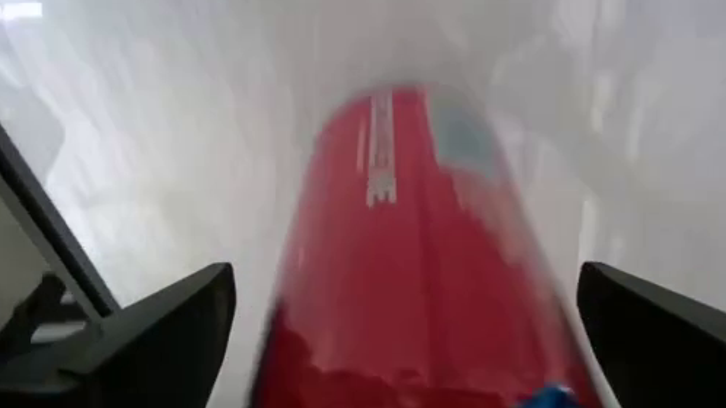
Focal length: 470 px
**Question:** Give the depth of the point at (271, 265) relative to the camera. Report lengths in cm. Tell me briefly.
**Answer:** From the lens, the point at (271, 265) is about 19.5 cm away.

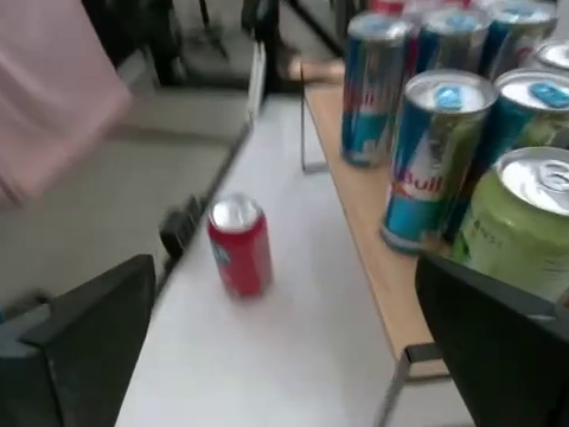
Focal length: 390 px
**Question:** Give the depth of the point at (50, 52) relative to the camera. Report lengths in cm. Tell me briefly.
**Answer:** From the lens, the point at (50, 52) is about 205.7 cm away.

